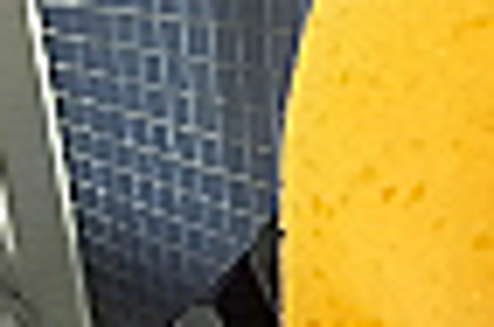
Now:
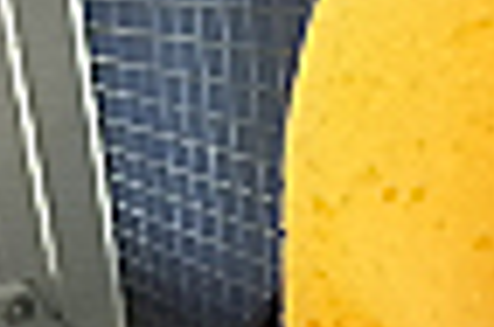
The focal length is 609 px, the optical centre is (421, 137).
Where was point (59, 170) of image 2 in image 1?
[13, 149]
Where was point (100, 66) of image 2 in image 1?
[52, 38]
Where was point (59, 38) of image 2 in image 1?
[10, 10]
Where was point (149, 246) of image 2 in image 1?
[113, 226]
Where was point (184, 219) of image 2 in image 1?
[144, 196]
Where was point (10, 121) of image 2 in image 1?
out of view
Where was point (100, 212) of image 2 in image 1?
[59, 192]
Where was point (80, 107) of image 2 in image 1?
[34, 84]
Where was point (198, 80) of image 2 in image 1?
[156, 55]
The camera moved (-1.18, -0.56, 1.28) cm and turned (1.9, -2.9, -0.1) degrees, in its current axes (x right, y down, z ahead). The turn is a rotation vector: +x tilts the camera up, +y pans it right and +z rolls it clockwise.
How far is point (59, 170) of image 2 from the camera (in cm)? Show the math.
Match in image 1: (13, 149)
Lens distortion: small
Corrected for the turn = (13, 149) rotated by (-1.9, 2.9, 0.1) degrees = (56, 168)
Parallax in x = 56 - 59 = -3 px, too small to triangulate
Depth: about 105.3 cm
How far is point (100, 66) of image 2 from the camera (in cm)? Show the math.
Match in image 1: (52, 38)
Lens distortion: small
Corrected for the turn = (52, 38) rotated by (-1.9, 2.9, 0.1) degrees = (95, 61)
Parallax in x = 95 - 100 = -5 px, too small to triangulate
Depth: about 103.0 cm
